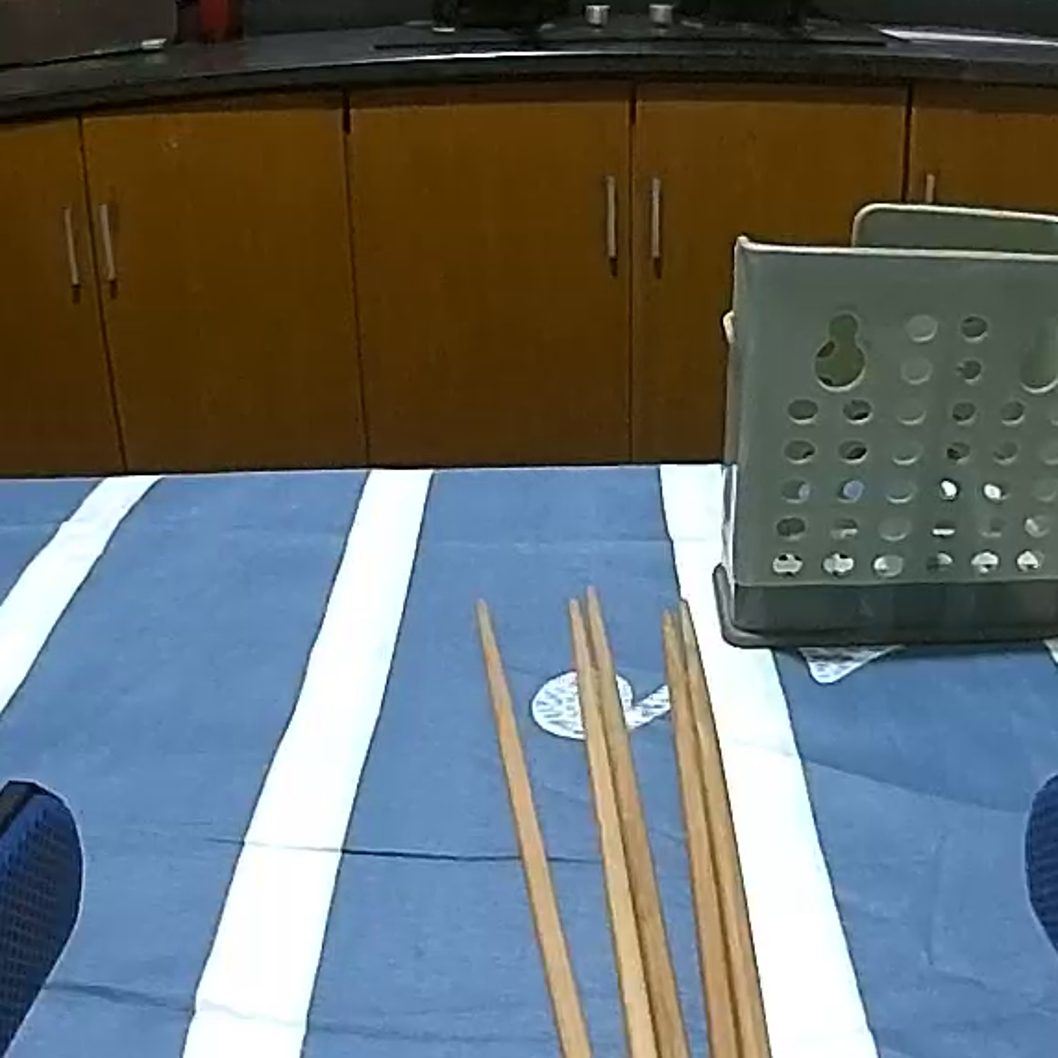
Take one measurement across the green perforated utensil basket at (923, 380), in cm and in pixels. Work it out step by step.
Physical span ≈ 15.7 cm
Edge pixels: (919, 641), (935, 207)
Span in the image = √((935 − 919)² + (641 − 207)²) = 434 px
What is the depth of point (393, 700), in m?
0.367
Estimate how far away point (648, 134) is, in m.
1.469
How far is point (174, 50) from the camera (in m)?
1.722
